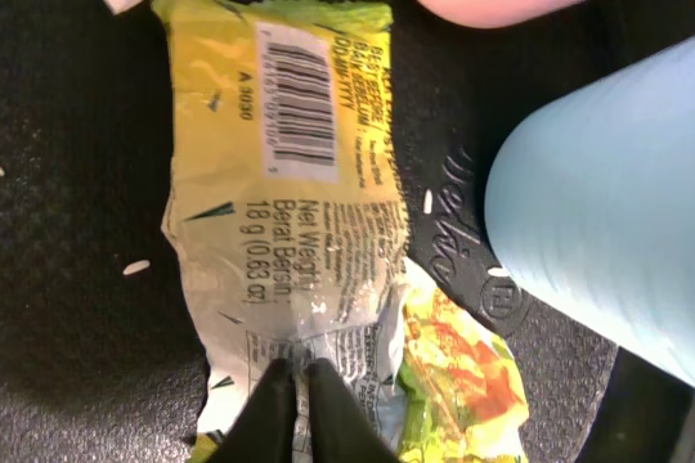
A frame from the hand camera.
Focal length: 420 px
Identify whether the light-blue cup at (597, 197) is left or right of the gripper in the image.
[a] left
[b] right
[b] right
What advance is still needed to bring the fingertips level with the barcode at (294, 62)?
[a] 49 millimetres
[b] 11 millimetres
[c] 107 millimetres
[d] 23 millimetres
[d] 23 millimetres
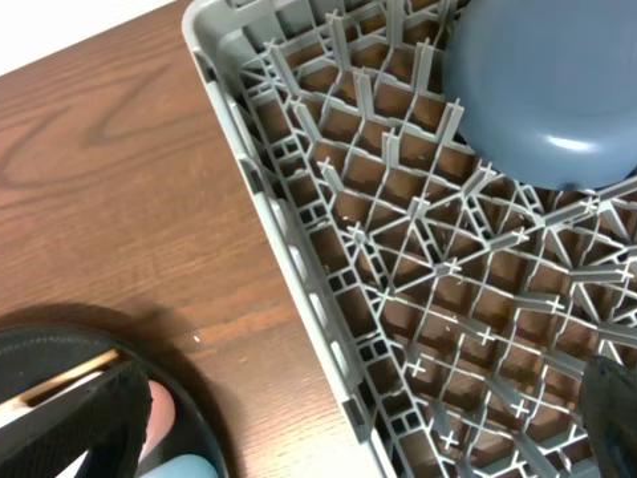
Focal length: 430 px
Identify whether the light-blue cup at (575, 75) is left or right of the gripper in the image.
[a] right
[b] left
[a] right
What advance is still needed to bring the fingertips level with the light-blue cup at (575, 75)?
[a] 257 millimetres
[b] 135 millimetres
[a] 257 millimetres
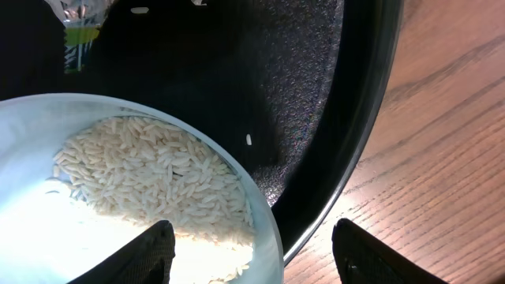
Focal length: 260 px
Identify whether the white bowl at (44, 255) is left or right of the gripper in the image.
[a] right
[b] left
[b] left
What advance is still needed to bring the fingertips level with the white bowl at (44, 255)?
7 millimetres.
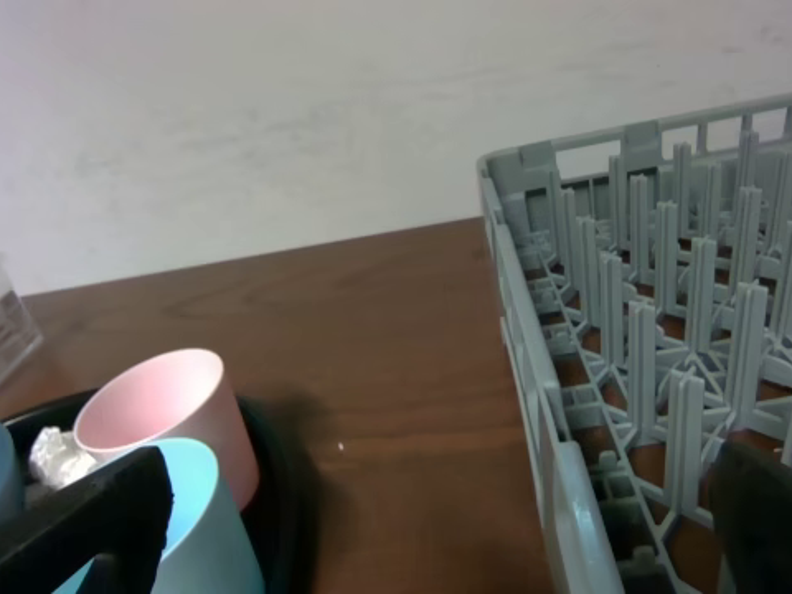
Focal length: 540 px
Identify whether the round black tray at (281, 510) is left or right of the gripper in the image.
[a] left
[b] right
[a] left
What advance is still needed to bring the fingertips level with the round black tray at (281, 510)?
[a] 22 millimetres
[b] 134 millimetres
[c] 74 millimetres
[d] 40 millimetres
[b] 134 millimetres
